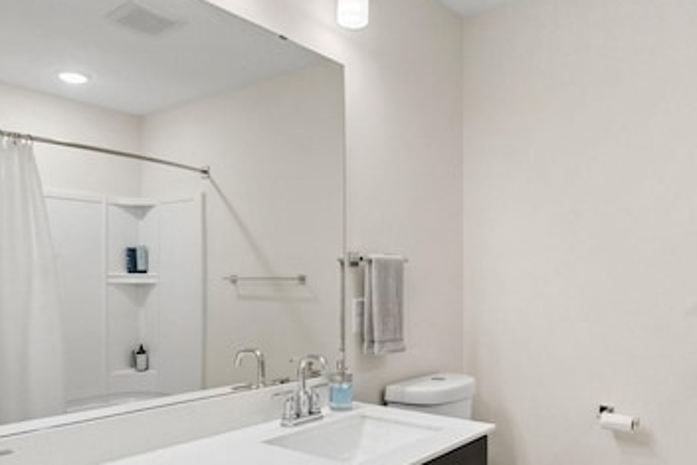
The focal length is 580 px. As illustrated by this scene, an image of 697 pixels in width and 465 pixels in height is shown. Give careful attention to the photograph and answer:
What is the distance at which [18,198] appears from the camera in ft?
4.14

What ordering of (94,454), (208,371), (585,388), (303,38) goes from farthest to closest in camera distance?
(585,388) > (303,38) > (208,371) > (94,454)

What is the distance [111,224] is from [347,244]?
2.67 feet

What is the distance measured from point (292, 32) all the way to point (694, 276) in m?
1.64

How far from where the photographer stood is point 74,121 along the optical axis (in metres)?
1.36

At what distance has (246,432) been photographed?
1.57 m

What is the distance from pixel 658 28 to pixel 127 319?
2.11m

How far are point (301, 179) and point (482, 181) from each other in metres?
1.04

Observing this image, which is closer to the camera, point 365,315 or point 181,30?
point 181,30

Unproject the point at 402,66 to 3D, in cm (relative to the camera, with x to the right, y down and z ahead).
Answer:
(22, -65, 232)

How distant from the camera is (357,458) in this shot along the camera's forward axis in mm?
1692

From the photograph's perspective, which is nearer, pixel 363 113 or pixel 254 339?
pixel 254 339

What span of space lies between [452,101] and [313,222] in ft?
3.49

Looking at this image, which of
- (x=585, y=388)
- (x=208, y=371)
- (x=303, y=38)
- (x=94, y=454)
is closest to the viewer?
(x=94, y=454)

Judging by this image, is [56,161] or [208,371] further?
[208,371]

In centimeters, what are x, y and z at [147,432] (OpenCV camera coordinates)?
(-48, 49, 139)

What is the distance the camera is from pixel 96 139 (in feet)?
4.58

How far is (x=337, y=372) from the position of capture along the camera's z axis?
1939 mm

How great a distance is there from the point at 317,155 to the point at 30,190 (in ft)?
2.93

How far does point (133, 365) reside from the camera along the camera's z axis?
1.41 meters

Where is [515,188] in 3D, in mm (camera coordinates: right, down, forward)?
(727, -182, 2498)

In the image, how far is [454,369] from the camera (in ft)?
8.28

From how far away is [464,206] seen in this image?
2647mm
